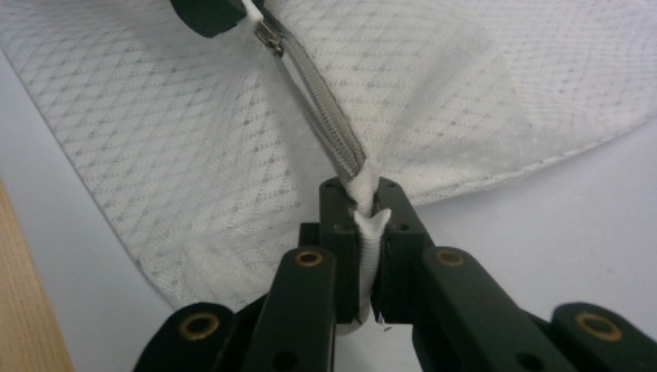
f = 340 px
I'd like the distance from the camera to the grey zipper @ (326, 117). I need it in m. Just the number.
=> 0.096
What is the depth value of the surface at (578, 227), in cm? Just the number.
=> 14.2
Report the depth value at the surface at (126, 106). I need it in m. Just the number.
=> 0.146
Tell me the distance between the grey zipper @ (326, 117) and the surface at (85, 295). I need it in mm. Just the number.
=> 104
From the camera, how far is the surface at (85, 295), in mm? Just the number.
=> 117
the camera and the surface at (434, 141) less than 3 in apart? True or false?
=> False.
